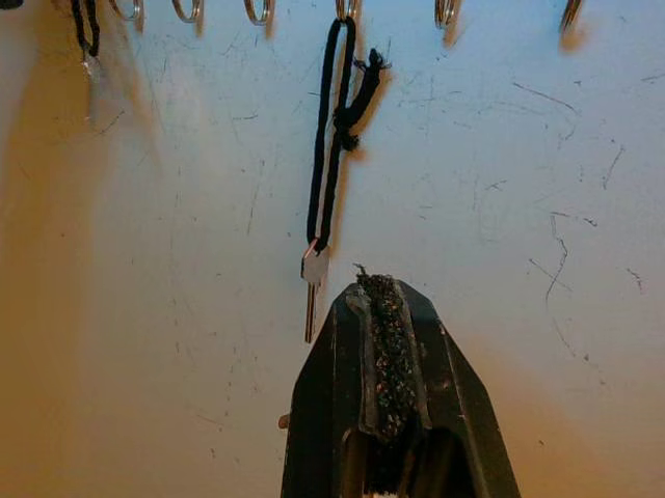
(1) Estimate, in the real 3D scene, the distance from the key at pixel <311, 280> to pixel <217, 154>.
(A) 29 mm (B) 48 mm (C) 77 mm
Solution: C
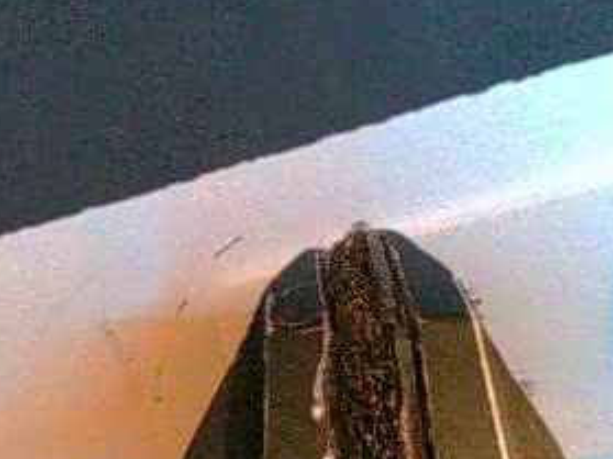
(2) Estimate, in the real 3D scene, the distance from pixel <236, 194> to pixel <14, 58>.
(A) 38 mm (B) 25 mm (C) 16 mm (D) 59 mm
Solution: A
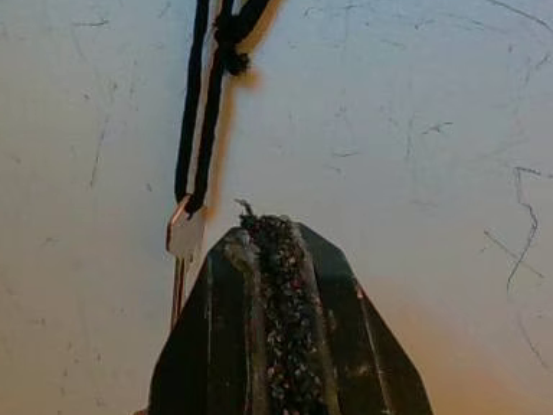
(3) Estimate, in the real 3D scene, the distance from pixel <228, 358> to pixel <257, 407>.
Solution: 8 mm.
